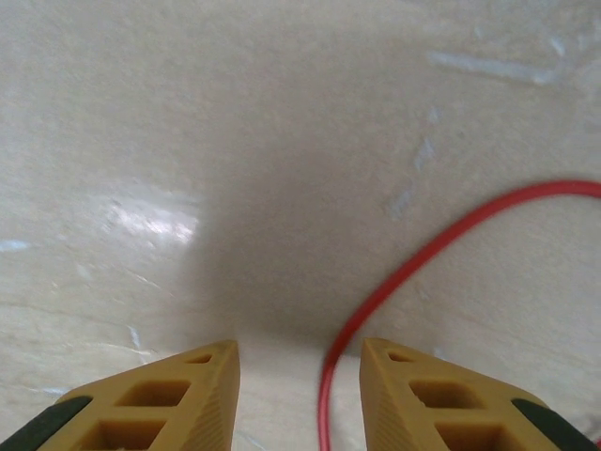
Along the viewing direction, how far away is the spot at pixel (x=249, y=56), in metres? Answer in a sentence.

The estimated depth of the spot at pixel (x=249, y=56) from the camera is 0.074 metres.

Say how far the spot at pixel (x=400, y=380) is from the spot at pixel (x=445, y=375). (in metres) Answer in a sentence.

Measured point to point, the spot at pixel (x=400, y=380) and the spot at pixel (x=445, y=375) are 0.010 metres apart.

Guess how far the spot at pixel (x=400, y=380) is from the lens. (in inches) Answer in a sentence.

The spot at pixel (x=400, y=380) is at a depth of 2.8 inches.

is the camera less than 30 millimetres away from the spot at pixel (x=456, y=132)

no

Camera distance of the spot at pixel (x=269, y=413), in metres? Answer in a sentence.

From the viewpoint of this photo, the spot at pixel (x=269, y=413) is 0.108 metres away.

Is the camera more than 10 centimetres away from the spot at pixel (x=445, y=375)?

no

